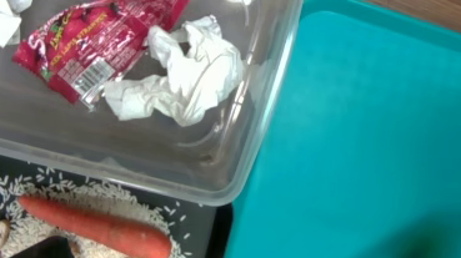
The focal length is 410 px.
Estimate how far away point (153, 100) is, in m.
0.329
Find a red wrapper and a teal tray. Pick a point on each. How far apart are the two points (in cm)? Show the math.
Red wrapper: pixel (85, 47), depth ≈ 32.2 cm
Teal tray: pixel (419, 109), depth ≈ 40.1 cm
Offset in the image plane ≈ 29.8 cm
Depth offset = 40.1 - 32.2 = 7.9 cm
Distance = sqrt(offset in the image plane^2 + depth offset^2) = sqrt(29.8^2 + 7.9^2) = 30.8 cm
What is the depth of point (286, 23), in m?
0.271
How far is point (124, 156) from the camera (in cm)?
34.4
